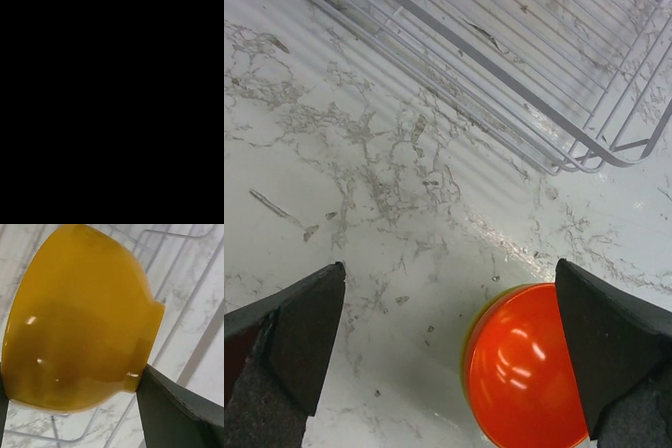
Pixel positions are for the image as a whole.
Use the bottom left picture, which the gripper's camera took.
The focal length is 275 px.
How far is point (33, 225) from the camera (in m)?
0.238
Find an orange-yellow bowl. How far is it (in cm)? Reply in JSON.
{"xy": [78, 321], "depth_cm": 11.4}
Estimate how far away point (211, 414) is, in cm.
7.8
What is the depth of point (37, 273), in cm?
11.5
